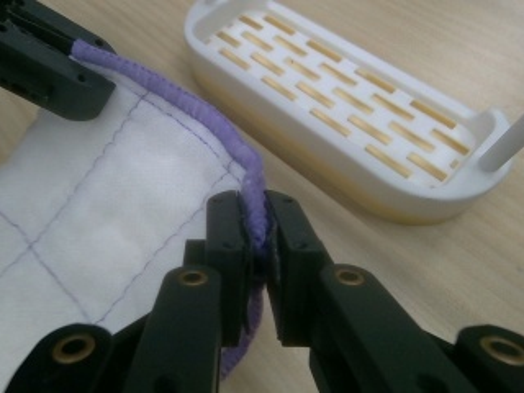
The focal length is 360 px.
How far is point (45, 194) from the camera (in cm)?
15.0
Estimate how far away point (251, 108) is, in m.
0.174
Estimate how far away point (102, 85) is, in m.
0.125
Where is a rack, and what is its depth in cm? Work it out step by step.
Location: (344, 105)
Edges: (193, 72), (512, 159)
Apparent span = sqrt((512 - 193)^2 + (159 - 72)^2) = 331 px
Real span: about 14.5 cm
Depth = focal length * real span / apparent span = 360 * 14.5 / 331 = 15.8 cm
